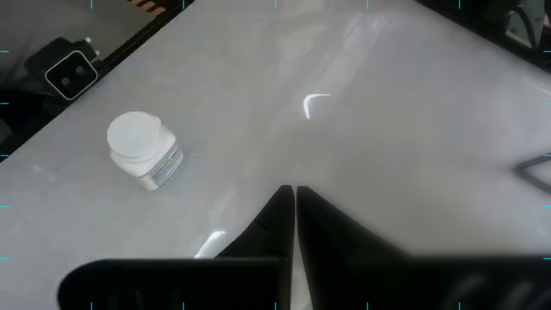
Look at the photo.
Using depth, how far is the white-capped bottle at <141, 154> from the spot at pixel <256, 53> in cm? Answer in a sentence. I get 21.0 cm.
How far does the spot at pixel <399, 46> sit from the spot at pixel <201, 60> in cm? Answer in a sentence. It's about 27.5 cm.
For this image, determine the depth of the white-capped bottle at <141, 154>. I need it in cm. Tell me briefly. Somewhere near 21.0 cm.
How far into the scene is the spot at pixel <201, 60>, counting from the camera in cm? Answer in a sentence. I'd say 34.1 cm.
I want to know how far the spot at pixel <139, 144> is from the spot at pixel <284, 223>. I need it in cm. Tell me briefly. 17.3 cm
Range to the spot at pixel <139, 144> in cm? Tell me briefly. 21.0 cm, roughly.
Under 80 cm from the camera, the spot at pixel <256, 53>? yes
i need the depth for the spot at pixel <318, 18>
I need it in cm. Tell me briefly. 39.8 cm or so.
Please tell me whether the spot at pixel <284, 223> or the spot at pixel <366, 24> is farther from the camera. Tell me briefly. The spot at pixel <366, 24>, by depth.
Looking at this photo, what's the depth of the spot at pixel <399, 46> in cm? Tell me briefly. Close to 39.6 cm.
